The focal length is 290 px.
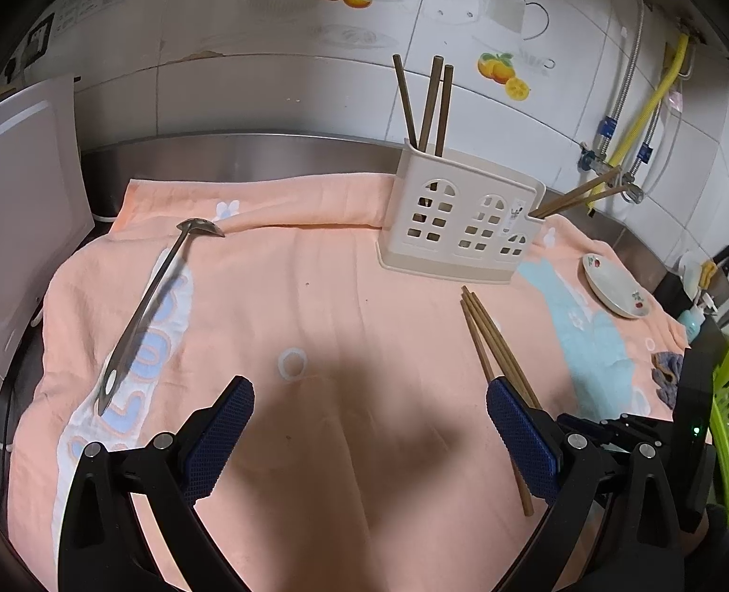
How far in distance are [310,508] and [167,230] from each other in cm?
31.9

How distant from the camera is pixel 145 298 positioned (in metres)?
0.213

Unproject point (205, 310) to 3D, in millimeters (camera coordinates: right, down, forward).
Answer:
(-148, 13, 243)

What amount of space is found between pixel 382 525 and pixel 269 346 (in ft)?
0.537

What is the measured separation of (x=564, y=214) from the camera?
0.451m

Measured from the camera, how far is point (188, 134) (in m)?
0.286

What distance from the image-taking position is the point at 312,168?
0.350m

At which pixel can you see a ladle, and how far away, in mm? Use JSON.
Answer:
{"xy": [135, 322], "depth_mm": 201}

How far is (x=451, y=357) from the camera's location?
0.261 meters

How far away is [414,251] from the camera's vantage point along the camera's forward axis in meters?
0.324

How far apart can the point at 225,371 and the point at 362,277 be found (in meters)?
0.174

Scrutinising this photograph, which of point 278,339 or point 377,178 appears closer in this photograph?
point 278,339

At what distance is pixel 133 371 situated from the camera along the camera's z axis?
7.15 inches

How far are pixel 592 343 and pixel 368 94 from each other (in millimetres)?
459

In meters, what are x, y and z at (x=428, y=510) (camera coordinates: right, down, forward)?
(0.043, 0.147, 0.156)

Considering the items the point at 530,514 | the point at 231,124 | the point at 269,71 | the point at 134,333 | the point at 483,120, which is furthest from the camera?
the point at 483,120

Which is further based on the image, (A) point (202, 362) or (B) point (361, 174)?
(B) point (361, 174)

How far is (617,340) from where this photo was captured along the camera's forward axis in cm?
33.3
